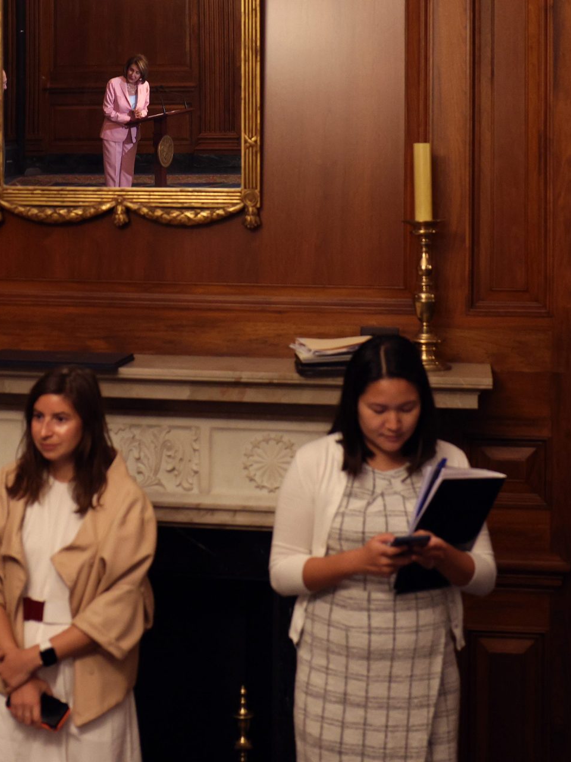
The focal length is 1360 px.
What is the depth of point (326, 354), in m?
4.21
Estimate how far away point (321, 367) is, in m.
4.21
